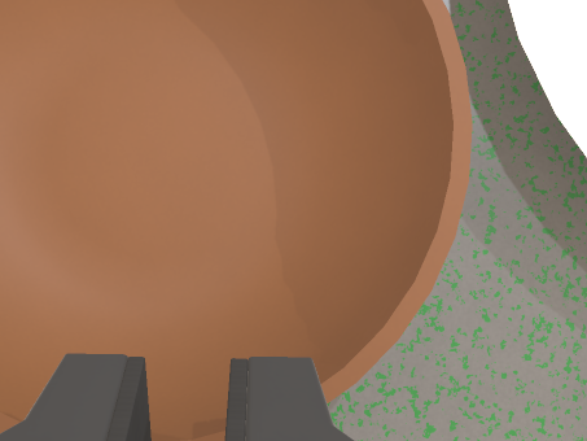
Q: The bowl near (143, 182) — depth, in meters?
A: 0.145 m
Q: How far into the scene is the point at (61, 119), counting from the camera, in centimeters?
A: 14.5 cm
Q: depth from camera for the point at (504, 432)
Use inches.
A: 5.8 in
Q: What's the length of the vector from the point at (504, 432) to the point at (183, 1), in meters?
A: 0.102 m
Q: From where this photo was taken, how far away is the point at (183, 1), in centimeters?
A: 14.8 cm
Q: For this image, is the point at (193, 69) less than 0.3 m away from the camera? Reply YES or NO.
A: YES
